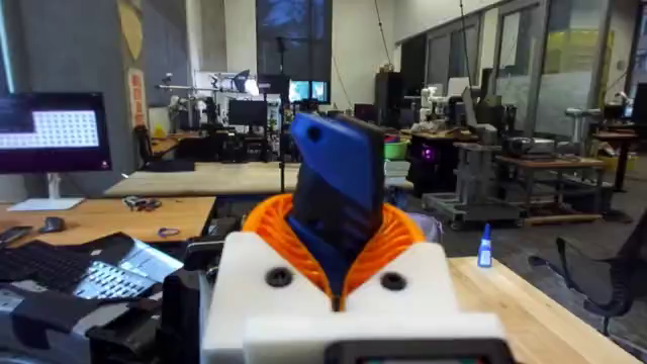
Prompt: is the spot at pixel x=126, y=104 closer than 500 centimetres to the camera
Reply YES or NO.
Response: YES

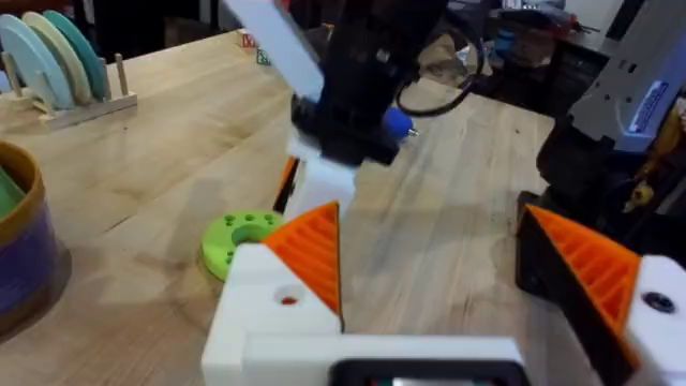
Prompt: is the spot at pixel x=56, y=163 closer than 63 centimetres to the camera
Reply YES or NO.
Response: YES

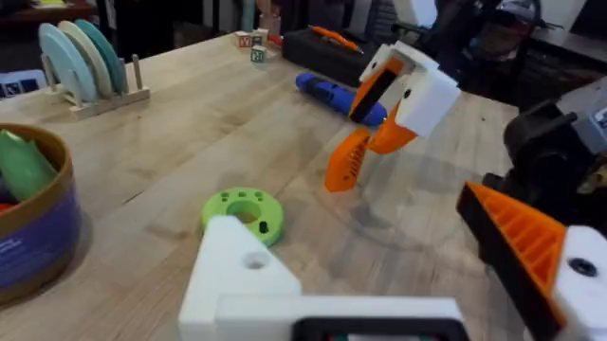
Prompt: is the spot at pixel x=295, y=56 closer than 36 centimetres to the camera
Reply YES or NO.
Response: NO

